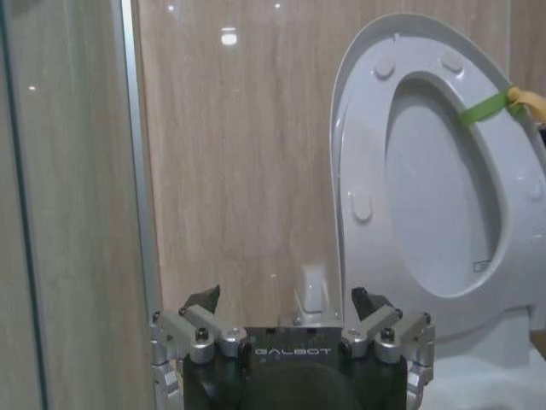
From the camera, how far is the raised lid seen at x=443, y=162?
~55.2 cm
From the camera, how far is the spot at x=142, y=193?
~70.9 cm
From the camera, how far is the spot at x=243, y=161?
~78.9 cm
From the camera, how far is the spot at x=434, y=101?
~55.8 cm
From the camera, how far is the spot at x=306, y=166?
~80.6 cm
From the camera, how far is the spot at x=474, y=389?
~48.1 cm
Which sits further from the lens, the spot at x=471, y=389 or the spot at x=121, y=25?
The spot at x=121, y=25
